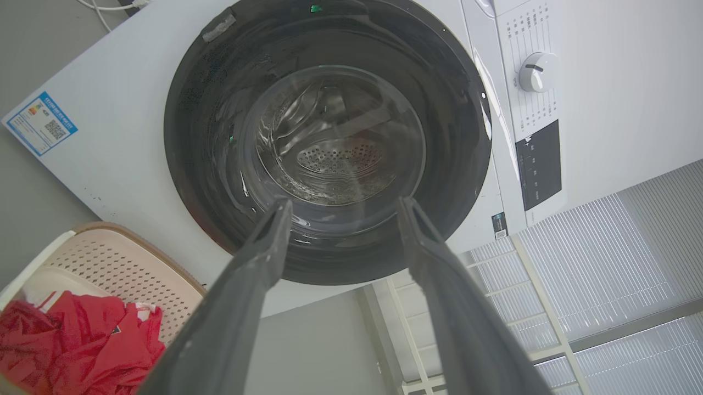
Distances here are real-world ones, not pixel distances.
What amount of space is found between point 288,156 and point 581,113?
534 mm

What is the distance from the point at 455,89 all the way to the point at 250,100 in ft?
0.986

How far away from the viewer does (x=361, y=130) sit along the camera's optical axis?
47.9cm

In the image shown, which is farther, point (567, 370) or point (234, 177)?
point (567, 370)

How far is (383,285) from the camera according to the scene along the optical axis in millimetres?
2110

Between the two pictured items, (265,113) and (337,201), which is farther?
(337,201)

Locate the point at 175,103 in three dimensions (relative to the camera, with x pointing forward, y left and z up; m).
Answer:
(0.370, 0.240, 0.121)

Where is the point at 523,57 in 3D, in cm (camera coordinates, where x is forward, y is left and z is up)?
(39.3, -26.2, 19.9)

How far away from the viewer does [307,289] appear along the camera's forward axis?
61.0 centimetres

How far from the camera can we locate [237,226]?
0.481 meters

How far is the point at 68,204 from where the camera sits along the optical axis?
1.569 ft

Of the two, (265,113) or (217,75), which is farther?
(265,113)

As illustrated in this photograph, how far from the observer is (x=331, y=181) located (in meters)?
0.544

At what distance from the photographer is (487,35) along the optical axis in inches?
14.63

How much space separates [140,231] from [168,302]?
149 millimetres

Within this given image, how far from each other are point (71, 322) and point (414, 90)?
618mm

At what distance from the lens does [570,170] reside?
1.686 feet
